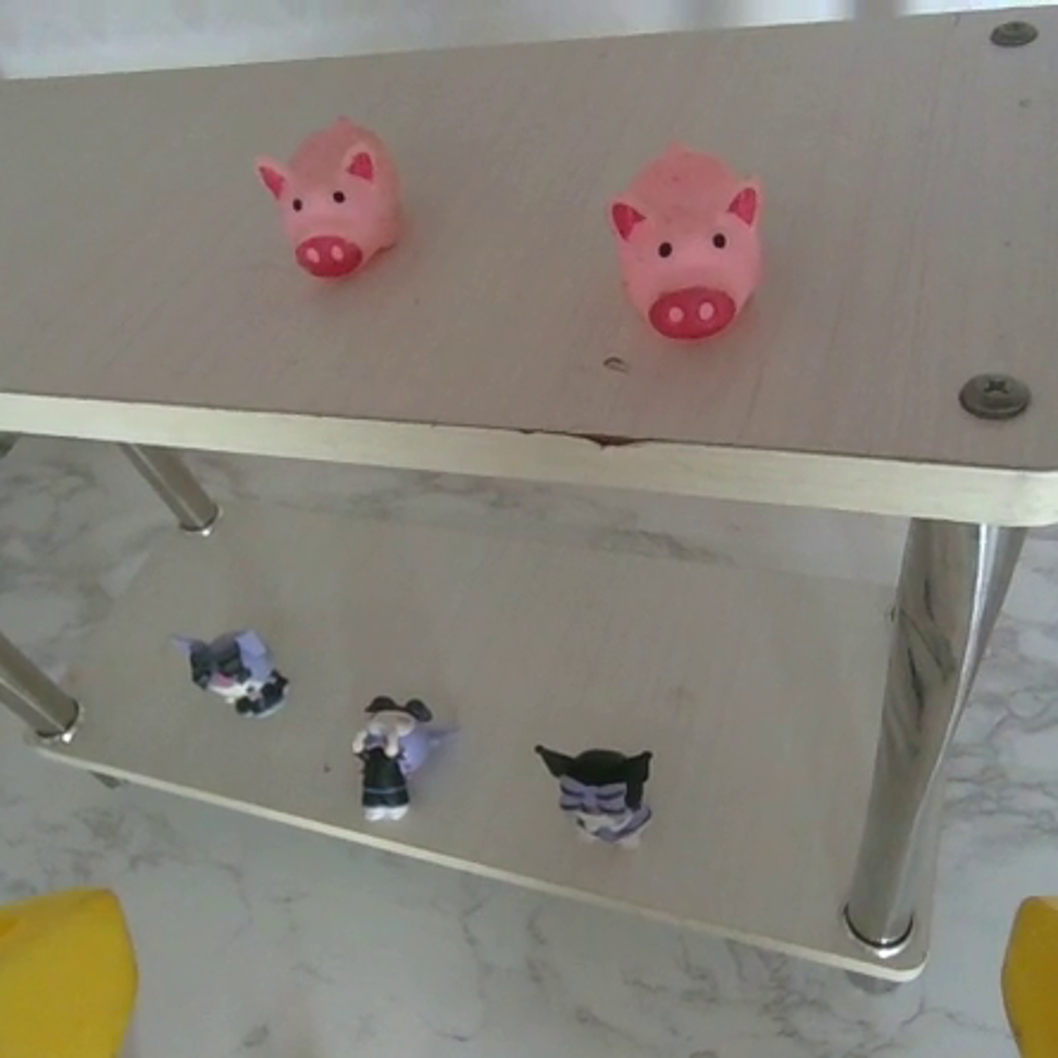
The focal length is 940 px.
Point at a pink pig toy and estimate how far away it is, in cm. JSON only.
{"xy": [687, 215], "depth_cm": 19.4}
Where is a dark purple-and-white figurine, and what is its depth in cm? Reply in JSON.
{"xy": [396, 744], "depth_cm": 45.4}
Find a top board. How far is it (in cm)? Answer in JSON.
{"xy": [41, 256], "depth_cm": 29.9}
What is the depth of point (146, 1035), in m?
0.488
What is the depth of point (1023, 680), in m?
0.522
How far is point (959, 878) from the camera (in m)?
0.462
